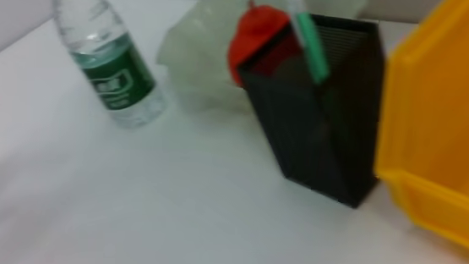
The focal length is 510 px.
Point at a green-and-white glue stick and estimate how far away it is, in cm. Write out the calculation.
Position in the image: (308, 40)
Opposite edges: (299, 41), (318, 34)
Size in pixels = sqrt((318 - 299)^2 + (41 - 34)^2) = 20 px
Actual size ≈ 1.5 cm
Depth = focal length * actual size / size in pixels = 510 * 1.5 / 20 = 38.2 cm
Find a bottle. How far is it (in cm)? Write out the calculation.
Position in the image: (104, 48)
Opposite edges: (72, 56), (123, 24)
Size in pixels = sqrt((123 - 72)^2 + (56 - 24)^2) = 60 px
Actual size ≈ 5.8 cm
Depth = focal length * actual size / size in pixels = 510 * 5.8 / 60 = 49.3 cm
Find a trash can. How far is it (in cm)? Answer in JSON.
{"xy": [455, 117], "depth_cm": 33.0}
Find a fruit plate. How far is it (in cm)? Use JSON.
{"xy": [193, 40], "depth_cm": 57.1}
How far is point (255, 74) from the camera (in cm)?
33.3
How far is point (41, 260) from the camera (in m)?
0.43
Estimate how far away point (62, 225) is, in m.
0.46
